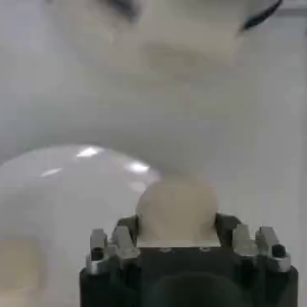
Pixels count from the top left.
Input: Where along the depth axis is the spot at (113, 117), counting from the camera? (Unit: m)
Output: 0.34 meters.
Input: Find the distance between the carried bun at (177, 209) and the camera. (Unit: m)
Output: 0.19 meters.
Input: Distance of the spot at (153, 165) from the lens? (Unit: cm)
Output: 34 centimeters.
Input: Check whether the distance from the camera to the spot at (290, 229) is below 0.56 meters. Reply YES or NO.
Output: YES.
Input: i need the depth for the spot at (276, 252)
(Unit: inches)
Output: 5 inches.
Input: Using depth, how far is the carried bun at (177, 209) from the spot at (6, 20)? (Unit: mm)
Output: 299 millimeters.
